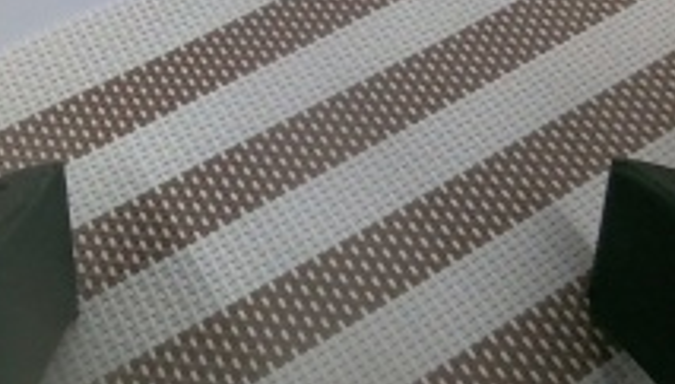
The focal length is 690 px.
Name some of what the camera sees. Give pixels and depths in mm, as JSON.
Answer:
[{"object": "striped mat", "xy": [362, 195], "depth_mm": 111}]

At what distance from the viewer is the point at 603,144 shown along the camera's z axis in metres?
0.118

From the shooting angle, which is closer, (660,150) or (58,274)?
(58,274)

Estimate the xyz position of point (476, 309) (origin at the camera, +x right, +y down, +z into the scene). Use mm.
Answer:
(20, 17, 105)

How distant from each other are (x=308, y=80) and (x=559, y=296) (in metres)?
0.053

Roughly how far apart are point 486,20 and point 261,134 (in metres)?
0.047

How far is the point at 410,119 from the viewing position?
0.118 metres

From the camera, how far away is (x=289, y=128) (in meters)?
0.115

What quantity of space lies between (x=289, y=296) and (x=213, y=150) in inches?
1.08

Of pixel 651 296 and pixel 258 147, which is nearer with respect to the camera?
pixel 651 296

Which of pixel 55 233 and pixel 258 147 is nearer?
pixel 55 233

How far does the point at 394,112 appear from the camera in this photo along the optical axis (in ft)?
0.386

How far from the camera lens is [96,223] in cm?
10.6

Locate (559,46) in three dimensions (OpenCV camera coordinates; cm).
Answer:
(3.9, -2.6, 12.5)

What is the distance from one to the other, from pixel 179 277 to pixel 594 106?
0.245ft

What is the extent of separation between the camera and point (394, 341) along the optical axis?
0.102 m

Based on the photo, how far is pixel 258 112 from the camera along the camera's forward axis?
0.116m

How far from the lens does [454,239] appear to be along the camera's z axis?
0.109 meters
